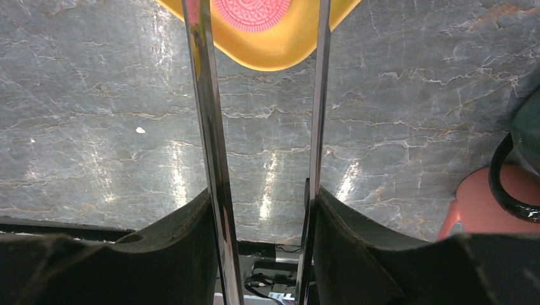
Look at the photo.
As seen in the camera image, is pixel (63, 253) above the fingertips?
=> nope
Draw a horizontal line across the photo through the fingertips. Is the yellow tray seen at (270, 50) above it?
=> yep
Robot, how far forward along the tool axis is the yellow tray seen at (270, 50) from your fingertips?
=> 7.9 cm
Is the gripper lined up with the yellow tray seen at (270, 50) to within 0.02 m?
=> nope
